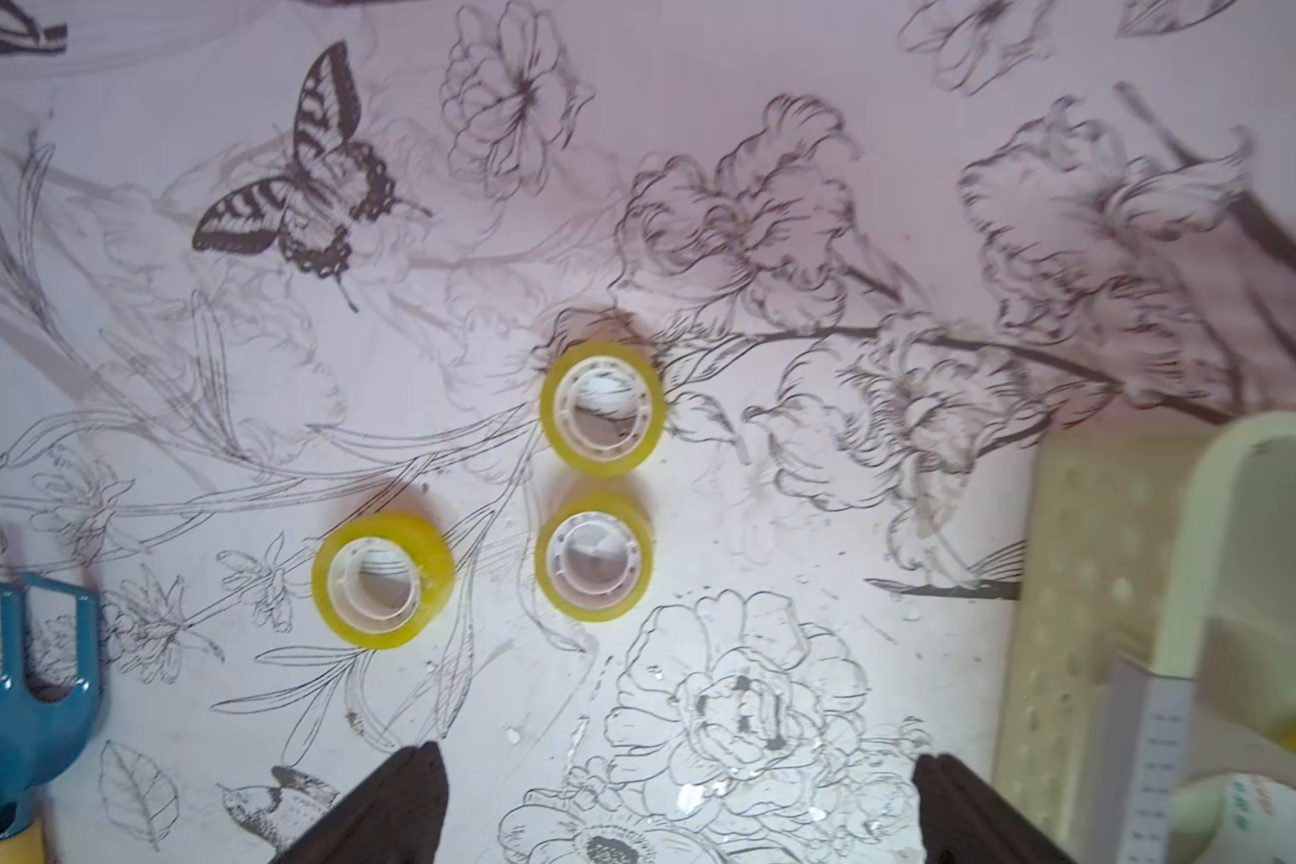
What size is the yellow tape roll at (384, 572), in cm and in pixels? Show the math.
Real size ≈ 4.7 cm
Edge pixels: (335, 530), (427, 623)
Size in pixels = sqrt((427 - 335)^2 + (623 - 530)^2) = 131 px
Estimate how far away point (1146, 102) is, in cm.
19.6
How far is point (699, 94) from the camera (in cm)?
19.8
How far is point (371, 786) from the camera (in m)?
0.083
